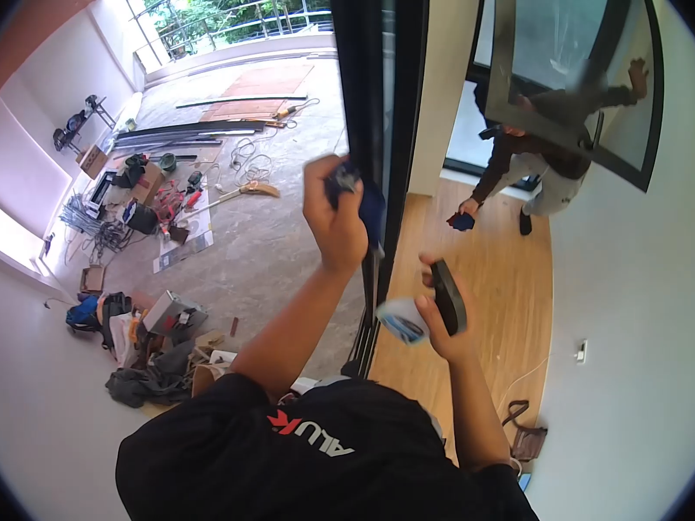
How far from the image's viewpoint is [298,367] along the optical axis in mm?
363

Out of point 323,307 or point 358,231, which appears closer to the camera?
point 358,231

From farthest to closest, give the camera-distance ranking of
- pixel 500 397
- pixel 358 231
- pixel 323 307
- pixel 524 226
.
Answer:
1. pixel 524 226
2. pixel 500 397
3. pixel 323 307
4. pixel 358 231

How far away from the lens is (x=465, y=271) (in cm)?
152.5

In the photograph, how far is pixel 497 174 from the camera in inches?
46.38

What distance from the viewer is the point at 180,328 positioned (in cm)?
148.2

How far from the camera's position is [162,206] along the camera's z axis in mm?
1996

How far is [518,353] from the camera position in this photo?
1.295 metres

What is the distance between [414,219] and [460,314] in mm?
1466

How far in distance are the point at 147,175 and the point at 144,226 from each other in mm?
529

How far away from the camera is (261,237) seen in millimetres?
1903

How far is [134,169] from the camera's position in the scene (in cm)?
183.3

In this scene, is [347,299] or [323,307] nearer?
[323,307]

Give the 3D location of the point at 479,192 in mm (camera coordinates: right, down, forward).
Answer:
(700, -358, 1259)

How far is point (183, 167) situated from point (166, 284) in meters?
1.273

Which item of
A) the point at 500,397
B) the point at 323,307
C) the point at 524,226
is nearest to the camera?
the point at 323,307

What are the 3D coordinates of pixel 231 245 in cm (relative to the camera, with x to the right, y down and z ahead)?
(-87.9, -11.5, 190.5)

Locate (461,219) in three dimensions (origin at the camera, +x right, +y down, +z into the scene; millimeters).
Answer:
(604, -214, 1314)

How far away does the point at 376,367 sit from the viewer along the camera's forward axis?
136.9cm

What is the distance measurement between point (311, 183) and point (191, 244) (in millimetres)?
2074

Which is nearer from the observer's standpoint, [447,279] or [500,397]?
[447,279]

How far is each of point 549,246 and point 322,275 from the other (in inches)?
75.80

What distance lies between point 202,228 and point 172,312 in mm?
857
